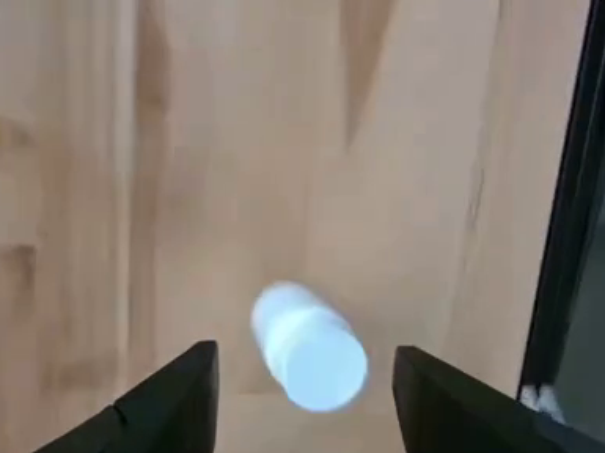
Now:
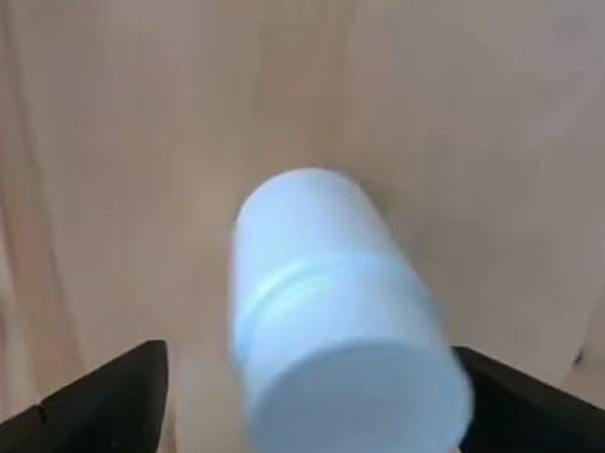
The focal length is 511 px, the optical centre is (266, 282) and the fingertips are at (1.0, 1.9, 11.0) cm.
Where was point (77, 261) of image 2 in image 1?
[166, 333]
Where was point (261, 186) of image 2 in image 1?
[265, 294]
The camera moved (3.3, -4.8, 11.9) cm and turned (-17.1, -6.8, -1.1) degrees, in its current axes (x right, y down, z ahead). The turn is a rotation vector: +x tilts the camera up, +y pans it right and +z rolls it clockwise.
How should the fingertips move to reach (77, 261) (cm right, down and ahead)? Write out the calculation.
Match in image 1: (166, 333)
Lens distortion: small
With the camera's turn undone = (166, 333) rotated by (17.1, 6.8, 1.1) degrees = (228, 178)
Shift in x = 228 - 77 = 151 px
Pixels from centre = 228 - 266 = -38 px
Depth = (focal length * move right - pixels from centre * move ahead) / shift = (511 * 3.3 - (-38) * 11.9) / 151 = (1686.3 - (-452.2)) / 151 = 2138.5 / 151 = 14.2 cm
Right of the camera = (x - centre x) * depth / focal length = (77 - 266) * 14.2 / 511 = -5.3 cm
Down from the camera = (y - centre y) * depth / focal length = (261 - 282) * 14.2 / 511 = -0.6 cm
Offset = (right, down, depth) - fingertips = (-5.3, -0.6, 14.2) - (1.0, 1.9, 11.0) = (-6.3, -2.5, 3.2) cm
Is that point where the fingertips would close? no
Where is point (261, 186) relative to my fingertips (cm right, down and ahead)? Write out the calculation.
Match in image 1: (265, 294)
Lens distortion: small
With the camera's turn undone = (265, 294) rotated by (17.1, 6.8, 1.1) degrees = (329, 138)
Shift in x = 329 - 261 = 68 px
Pixels from centre = 329 - 266 = 63 px
Depth = (focal length * move right - pixels from centre * move ahead) / shift = (511 * 3.3 - 63 * 11.9) / 68 = (1686.3 - 749.7) / 68 = 936.6 / 68 = 13.8 cm
Right of the camera = (x - centre x) * depth / focal length = (261 - 266) * 13.8 / 511 = -0.1 cm
Down from the camera = (y - centre y) * depth / focal length = (186 - 282) * 13.8 / 511 = -2.6 cm
Offset = (right, down, depth) - fingertips = (-0.1, -2.6, 13.8) - (1.0, 1.9, 11.0) = (-1.1, -4.5, 2.8) cm
Is that point where the fingertips would close? no
